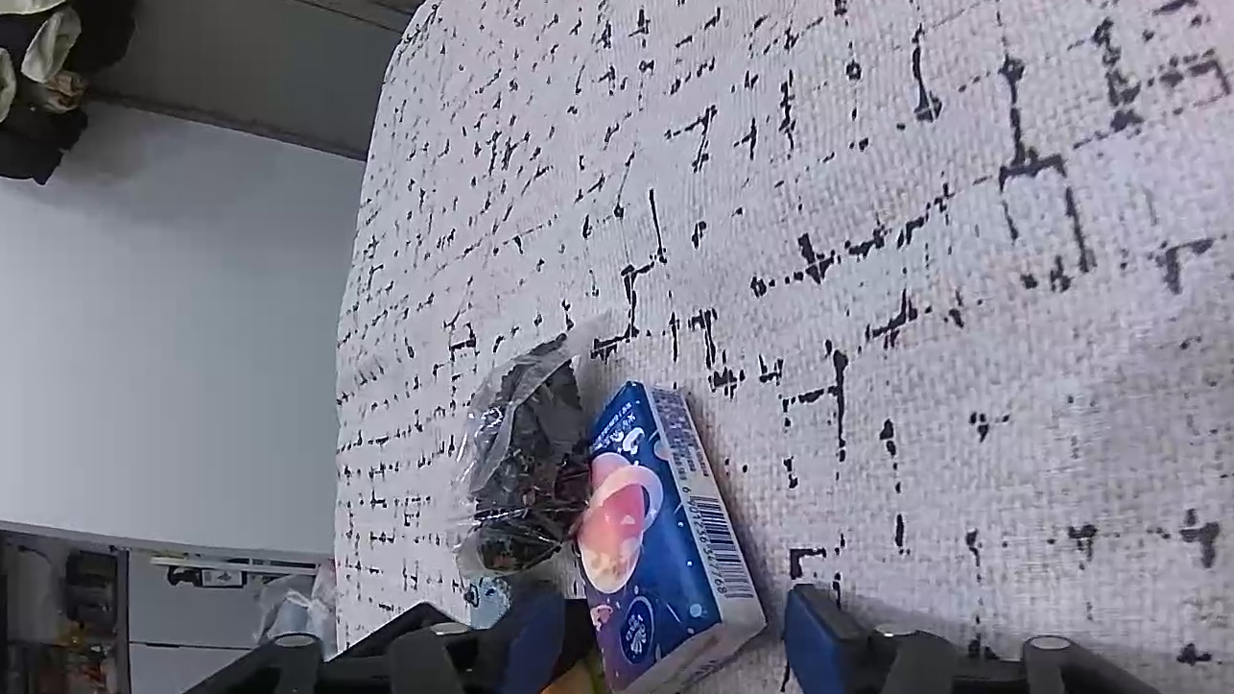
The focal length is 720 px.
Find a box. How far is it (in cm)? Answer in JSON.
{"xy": [676, 605], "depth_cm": 15.8}
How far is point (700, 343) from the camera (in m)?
0.19
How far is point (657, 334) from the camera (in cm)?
20.8
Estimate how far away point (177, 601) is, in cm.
194.0
